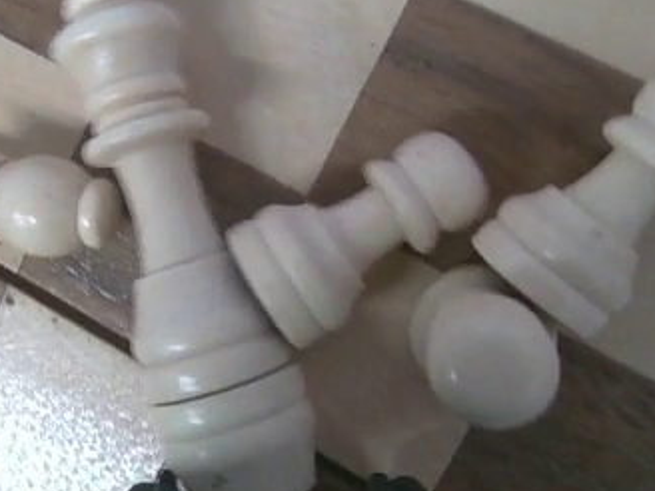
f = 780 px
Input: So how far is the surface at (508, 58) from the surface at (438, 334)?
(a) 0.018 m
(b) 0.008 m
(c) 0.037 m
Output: c
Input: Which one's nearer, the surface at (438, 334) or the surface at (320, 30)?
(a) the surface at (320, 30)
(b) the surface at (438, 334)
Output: b
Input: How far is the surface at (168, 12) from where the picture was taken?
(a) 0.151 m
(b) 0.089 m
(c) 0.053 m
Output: b
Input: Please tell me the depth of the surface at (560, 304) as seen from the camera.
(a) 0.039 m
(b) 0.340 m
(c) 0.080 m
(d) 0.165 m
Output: c
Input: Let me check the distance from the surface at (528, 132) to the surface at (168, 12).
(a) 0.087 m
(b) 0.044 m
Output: b
